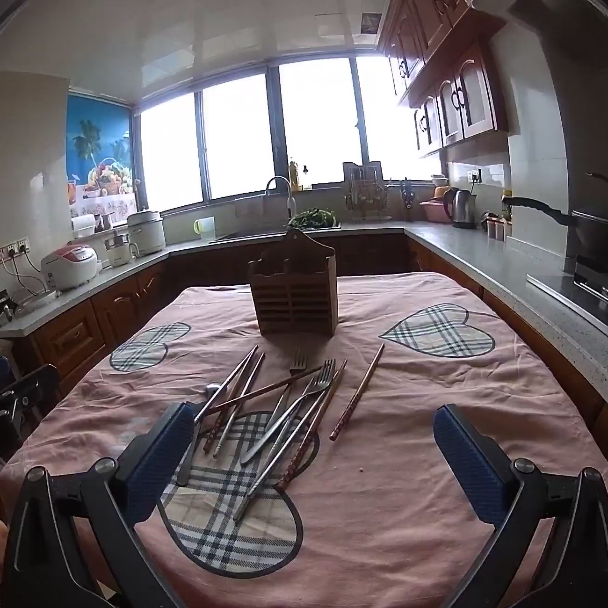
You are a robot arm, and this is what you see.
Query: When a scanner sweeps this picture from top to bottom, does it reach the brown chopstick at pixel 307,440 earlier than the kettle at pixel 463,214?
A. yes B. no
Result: B
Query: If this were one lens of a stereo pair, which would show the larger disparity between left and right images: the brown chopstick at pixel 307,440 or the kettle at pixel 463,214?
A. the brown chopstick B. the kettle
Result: A
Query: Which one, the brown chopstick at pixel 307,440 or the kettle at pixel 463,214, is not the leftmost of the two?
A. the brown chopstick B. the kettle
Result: B
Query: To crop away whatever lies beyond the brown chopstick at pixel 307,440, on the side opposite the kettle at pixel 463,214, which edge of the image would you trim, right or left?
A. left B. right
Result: A
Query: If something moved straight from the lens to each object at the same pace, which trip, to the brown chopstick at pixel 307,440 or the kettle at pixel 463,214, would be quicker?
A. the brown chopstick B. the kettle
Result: A
